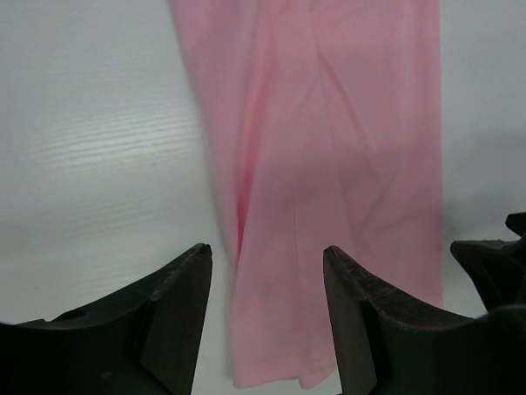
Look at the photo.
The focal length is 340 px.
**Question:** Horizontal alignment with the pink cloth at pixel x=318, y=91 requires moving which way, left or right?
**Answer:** For the pink cloth, it's right.

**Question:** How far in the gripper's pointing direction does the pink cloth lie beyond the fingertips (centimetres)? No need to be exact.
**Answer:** Still 17 centimeters.

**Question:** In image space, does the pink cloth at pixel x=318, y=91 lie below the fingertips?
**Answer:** No.

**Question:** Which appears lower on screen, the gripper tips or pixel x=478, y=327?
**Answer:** In the picture, pixel x=478, y=327 appears lower than the gripper tips.

